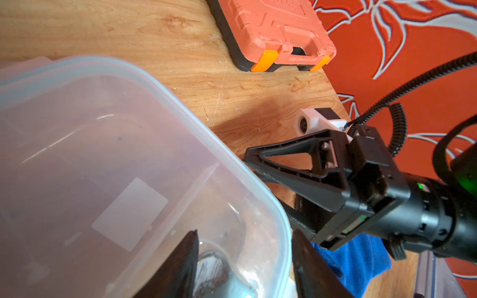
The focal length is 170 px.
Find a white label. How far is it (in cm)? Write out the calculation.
Pixel: (128, 216)
Opposite edges: (113, 201), (148, 227)
Span in the image = √((148 − 113)² + (227 − 201)²) = 44 px
Actual span ≈ 3.5 cm
Distance from the camera = focal length × actual span / span in the image = 170 × 3.5 / 44 = 13.5 cm
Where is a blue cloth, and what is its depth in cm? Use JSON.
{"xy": [360, 260], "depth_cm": 21.2}
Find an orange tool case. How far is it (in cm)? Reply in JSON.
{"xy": [274, 32], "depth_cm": 25.6}
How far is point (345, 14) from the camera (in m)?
0.44
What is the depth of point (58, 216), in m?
0.12
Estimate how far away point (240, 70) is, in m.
0.27
